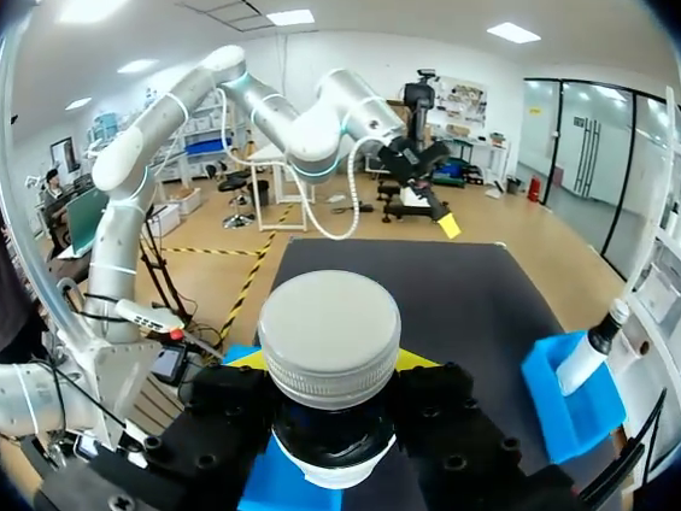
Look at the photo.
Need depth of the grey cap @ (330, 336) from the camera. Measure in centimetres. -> About 7.0 centimetres.
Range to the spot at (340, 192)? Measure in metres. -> 3.255 metres, roughly.
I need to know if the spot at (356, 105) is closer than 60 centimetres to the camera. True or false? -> True
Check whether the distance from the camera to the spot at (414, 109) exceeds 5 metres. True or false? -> False
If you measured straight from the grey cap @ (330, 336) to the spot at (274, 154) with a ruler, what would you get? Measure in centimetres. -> Close to 217.0 centimetres.
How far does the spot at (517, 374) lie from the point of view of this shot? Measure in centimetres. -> Close to 34.6 centimetres.
